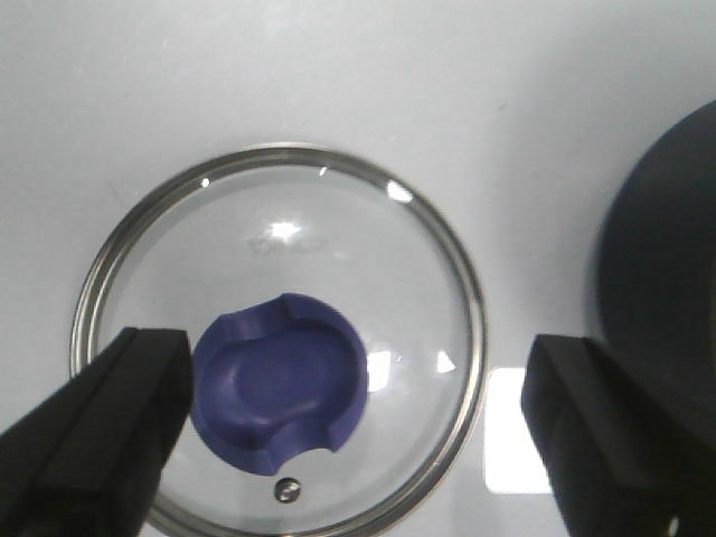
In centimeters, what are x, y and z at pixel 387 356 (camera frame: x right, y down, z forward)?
(1.3, 5.0, 24.1)

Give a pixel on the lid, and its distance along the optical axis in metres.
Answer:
(280, 245), 0.237 metres

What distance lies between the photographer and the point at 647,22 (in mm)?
244

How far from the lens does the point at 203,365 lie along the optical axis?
17.8cm

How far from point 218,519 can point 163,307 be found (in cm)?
9.3

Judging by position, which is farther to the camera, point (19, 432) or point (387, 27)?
point (387, 27)

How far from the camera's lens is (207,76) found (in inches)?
9.18

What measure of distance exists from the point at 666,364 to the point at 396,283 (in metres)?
0.10

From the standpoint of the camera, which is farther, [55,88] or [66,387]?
[55,88]

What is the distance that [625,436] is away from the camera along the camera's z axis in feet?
0.26

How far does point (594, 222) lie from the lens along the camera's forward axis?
24.6cm

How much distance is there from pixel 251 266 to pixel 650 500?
0.19 metres

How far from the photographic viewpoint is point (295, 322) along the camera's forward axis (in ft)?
0.60

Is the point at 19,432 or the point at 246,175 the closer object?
the point at 19,432

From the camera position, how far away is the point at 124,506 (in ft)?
0.24

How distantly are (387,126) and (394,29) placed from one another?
4.1cm

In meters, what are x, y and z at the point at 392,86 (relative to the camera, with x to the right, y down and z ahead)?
(0.014, -0.068, 0.239)

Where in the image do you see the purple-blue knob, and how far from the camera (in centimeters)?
(280, 386), 18.9 centimeters

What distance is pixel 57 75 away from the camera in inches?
9.02
